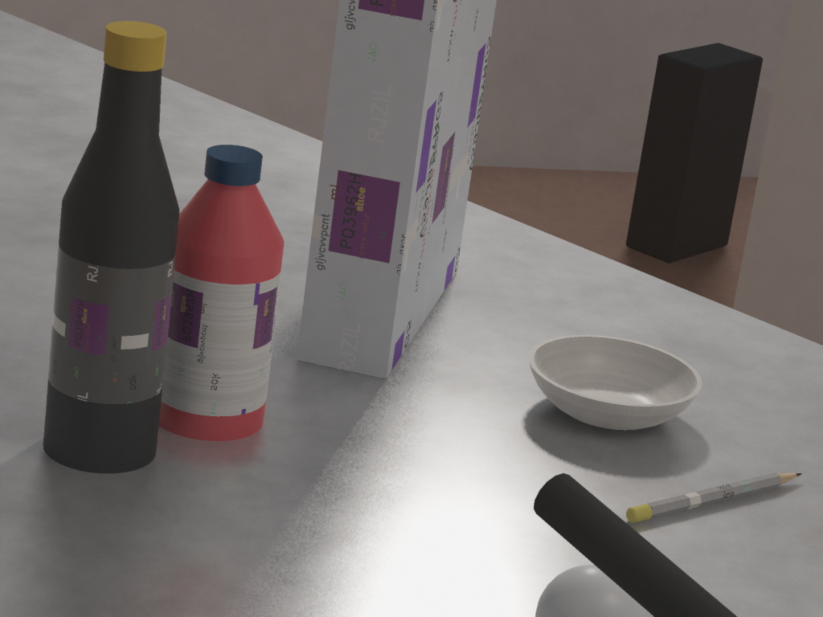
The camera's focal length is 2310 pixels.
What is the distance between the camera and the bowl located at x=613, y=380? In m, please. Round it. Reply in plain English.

1.4 meters.

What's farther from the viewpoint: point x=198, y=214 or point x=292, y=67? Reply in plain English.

Point x=292, y=67 is further away.

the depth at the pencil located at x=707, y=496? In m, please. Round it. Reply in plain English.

About 1.3 meters.

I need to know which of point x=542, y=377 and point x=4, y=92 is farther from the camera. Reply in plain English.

Point x=4, y=92 is more distant.

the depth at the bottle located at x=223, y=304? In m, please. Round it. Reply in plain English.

Approximately 1.2 meters.

